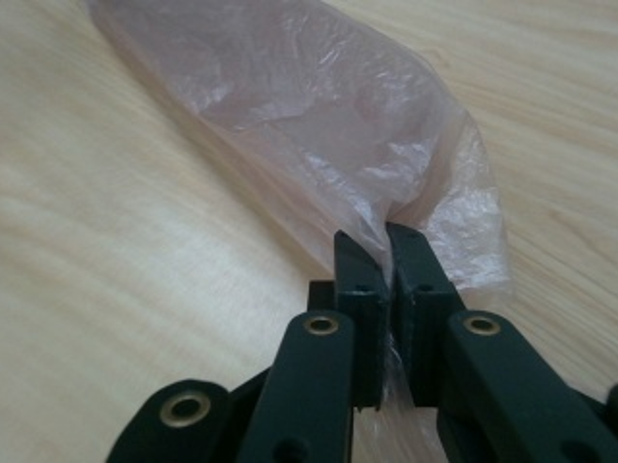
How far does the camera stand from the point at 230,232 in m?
0.15

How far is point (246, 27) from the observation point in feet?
0.64

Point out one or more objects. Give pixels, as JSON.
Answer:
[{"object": "film", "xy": [317, 116]}]

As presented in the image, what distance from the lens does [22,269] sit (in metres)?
0.15

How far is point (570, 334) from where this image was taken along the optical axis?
121 millimetres

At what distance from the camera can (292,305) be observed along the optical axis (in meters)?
0.13

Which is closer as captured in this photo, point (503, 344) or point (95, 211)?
point (503, 344)

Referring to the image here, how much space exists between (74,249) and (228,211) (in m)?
0.05

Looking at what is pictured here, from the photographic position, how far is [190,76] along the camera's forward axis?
0.19 m

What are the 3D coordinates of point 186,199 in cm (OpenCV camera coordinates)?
(-4.5, -1.2, 15.9)

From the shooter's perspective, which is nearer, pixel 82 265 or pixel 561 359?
pixel 561 359

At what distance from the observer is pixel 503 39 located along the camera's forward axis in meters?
0.20

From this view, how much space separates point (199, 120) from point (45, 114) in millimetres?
72

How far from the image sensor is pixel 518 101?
0.17m

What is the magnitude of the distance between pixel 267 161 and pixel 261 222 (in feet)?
0.07

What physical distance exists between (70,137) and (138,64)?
4.9 cm

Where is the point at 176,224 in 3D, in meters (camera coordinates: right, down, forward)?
(-0.047, -0.002, 0.153)

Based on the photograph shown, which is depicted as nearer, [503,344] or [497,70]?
[503,344]
